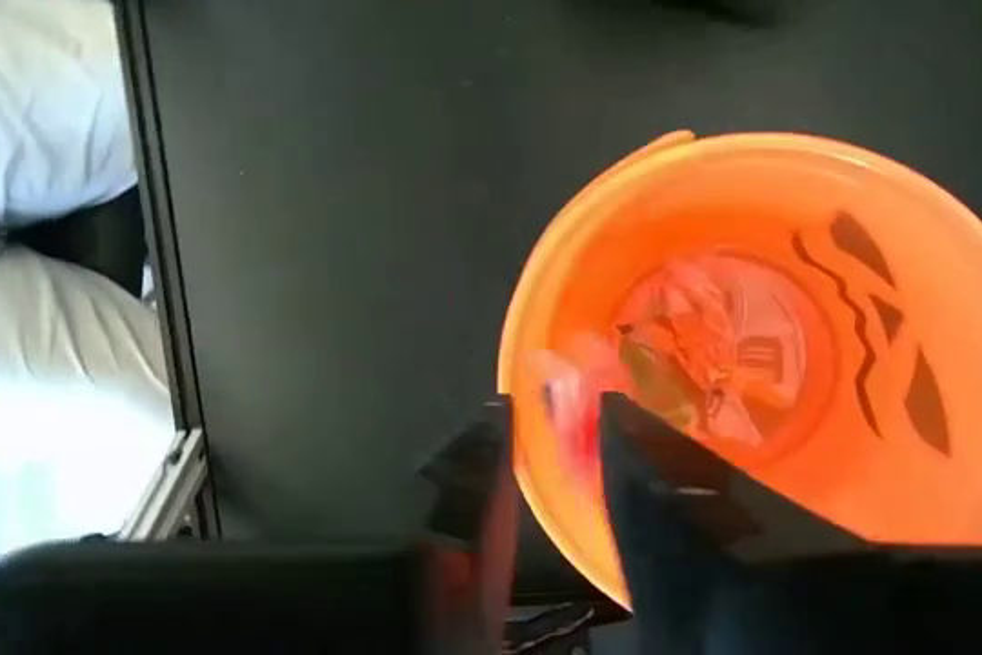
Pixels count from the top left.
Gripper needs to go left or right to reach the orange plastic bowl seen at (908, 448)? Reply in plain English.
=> That's right.
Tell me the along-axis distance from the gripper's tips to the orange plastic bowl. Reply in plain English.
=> Looks like 7.3 cm.
